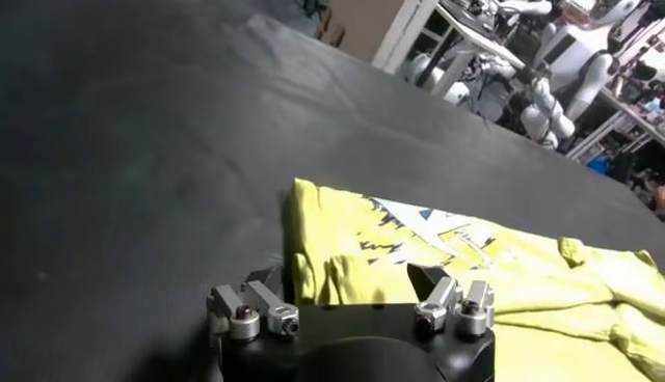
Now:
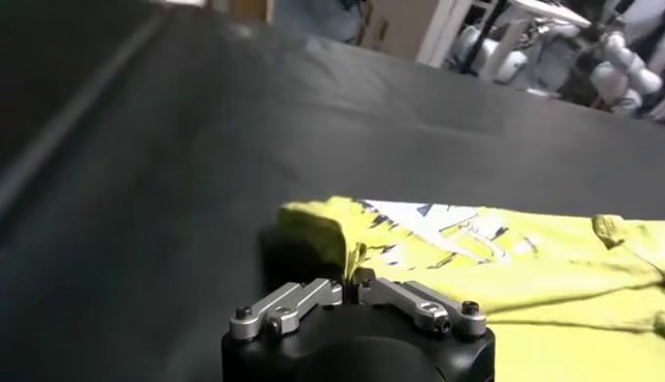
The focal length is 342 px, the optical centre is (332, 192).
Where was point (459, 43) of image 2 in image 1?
[411, 67]
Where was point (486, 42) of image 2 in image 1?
[435, 70]
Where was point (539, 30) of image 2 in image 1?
[482, 66]
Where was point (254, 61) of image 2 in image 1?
[186, 23]
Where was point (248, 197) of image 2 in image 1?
[146, 165]
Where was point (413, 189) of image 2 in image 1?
[345, 183]
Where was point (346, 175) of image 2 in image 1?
[272, 158]
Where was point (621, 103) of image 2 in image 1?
[543, 143]
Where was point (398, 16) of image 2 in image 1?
[356, 26]
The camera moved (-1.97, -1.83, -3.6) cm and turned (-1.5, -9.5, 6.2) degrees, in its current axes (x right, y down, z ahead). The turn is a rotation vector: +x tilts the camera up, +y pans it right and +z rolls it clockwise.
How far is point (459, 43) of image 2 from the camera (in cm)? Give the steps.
Match in image 1: (411, 67)
Lens distortion: small
With the camera's turn undone = (411, 67) rotated by (1.5, 9.5, -6.2) degrees = (459, 38)
Shift in y = 38 - 43 = -5 px, too small to triangulate
Depth by eye ≈ 291.1 cm
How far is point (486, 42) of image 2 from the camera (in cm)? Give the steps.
Match in image 1: (435, 70)
Lens distortion: small
With the camera's turn undone = (435, 70) rotated by (1.5, 9.5, -6.2) degrees = (486, 37)
Shift in y = 37 - 42 = -5 px, too small to triangulate
Depth by eye ≈ 271.4 cm
